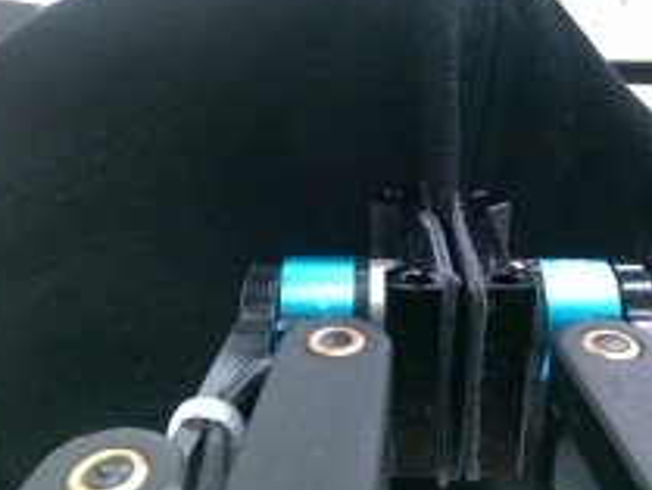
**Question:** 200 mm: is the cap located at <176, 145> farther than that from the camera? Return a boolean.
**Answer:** false

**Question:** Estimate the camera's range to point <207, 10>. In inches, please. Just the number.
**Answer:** 4.3

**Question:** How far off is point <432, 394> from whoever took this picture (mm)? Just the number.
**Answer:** 88

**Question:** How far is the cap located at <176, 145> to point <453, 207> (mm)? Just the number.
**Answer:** 49

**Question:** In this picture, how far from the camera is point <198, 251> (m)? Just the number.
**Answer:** 0.122

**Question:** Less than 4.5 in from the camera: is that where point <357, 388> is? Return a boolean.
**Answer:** true

